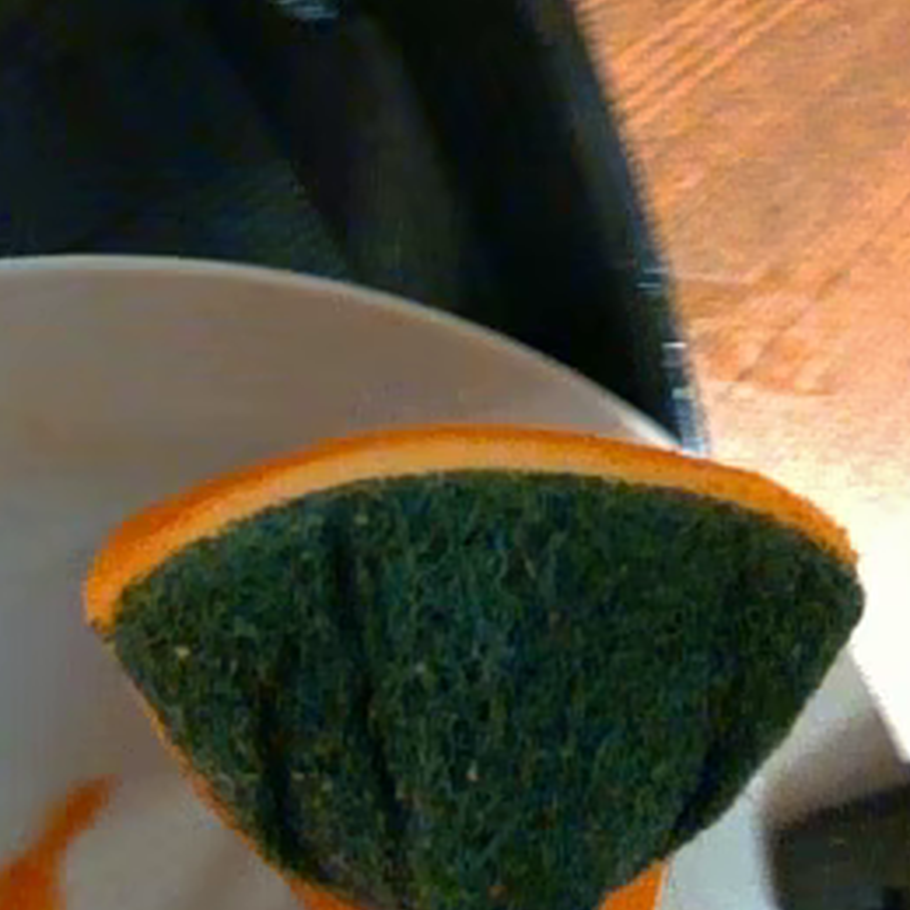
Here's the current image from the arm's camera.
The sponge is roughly 42 mm across.
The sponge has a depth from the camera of 78 mm.
